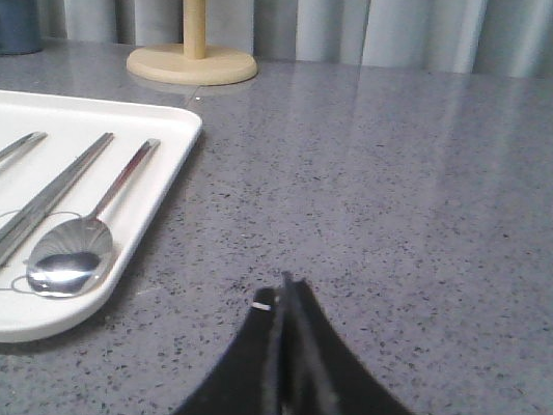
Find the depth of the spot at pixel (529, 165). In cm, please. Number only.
40.7

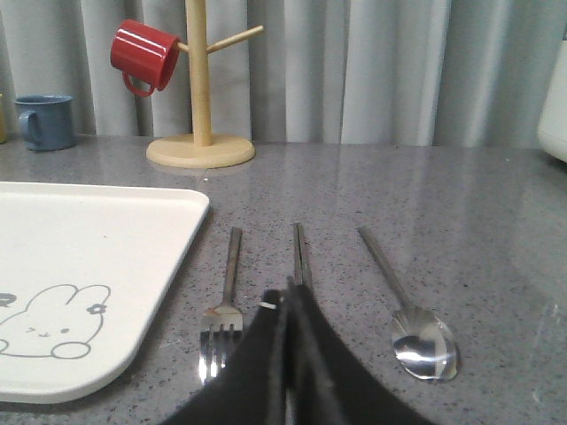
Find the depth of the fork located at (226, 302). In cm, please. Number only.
28.1

